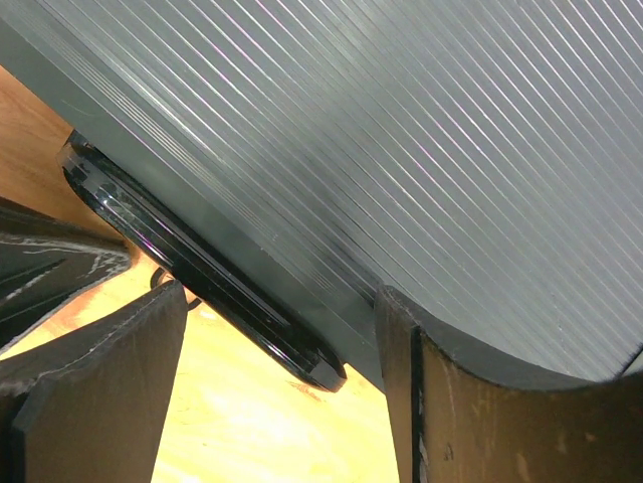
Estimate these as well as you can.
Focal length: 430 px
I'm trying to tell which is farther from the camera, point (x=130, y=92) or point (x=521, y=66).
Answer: I think point (x=521, y=66).
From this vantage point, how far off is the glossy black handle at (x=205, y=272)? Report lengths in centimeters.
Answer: Approximately 14.2 centimeters.
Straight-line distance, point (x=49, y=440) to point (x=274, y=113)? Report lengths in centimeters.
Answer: The distance is about 10.5 centimeters.
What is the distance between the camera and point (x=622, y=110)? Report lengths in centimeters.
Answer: The camera is 16.5 centimeters from point (x=622, y=110).
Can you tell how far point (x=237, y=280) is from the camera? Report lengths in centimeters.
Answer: Its depth is about 14.6 centimeters.
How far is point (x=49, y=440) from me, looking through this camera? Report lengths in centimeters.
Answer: Point (x=49, y=440) sits about 6.6 centimeters away.
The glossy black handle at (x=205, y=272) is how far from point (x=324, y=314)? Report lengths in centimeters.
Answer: About 4.3 centimeters, straight-line.
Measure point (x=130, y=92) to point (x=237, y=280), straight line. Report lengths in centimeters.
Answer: Around 6.8 centimeters.
